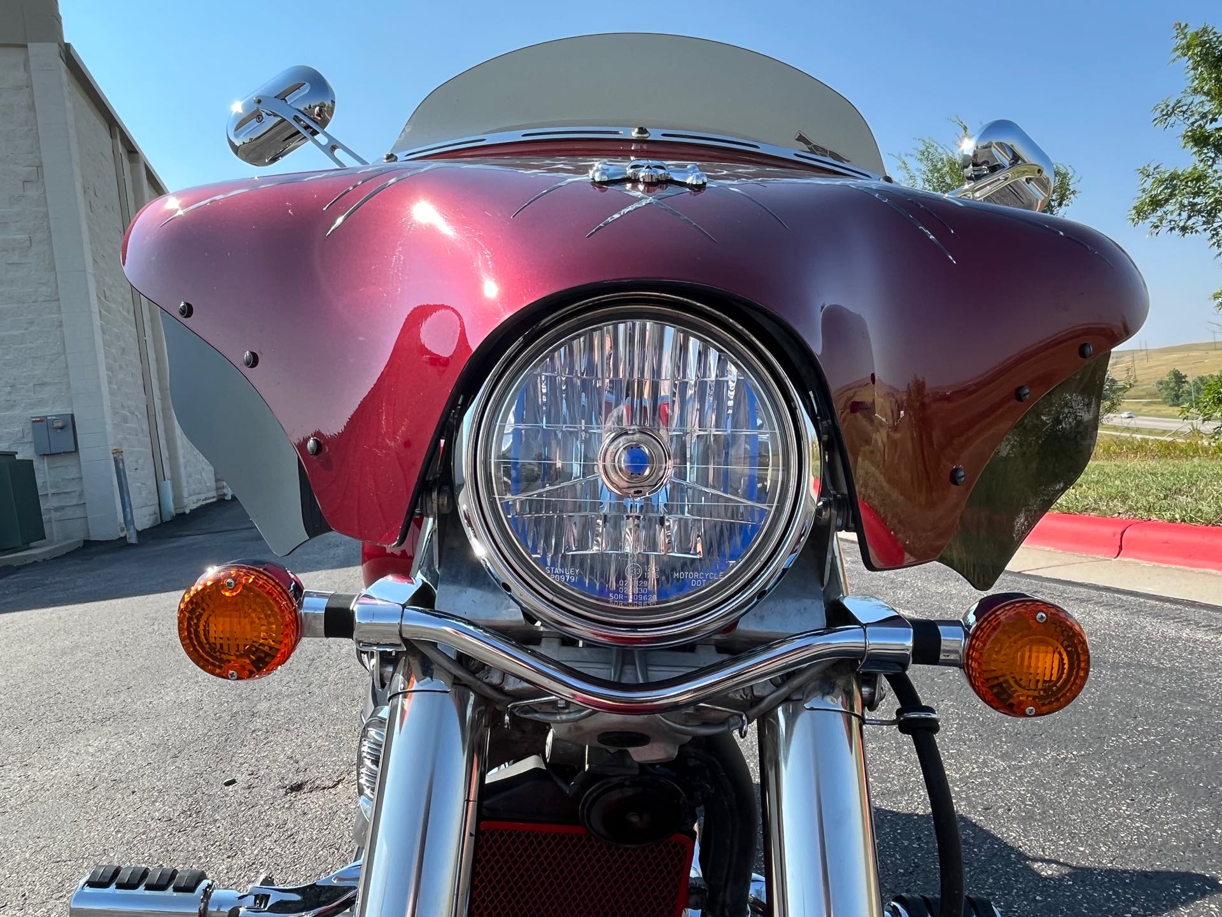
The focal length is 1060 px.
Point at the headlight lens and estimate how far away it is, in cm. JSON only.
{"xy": [637, 466], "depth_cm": 56.7}
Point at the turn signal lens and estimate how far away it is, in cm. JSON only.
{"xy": [1025, 656], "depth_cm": 59.1}
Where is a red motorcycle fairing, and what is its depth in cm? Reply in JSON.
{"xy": [550, 230], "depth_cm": 58.8}
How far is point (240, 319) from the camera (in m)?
0.637
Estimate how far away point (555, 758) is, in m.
0.692
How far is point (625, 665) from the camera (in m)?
0.595
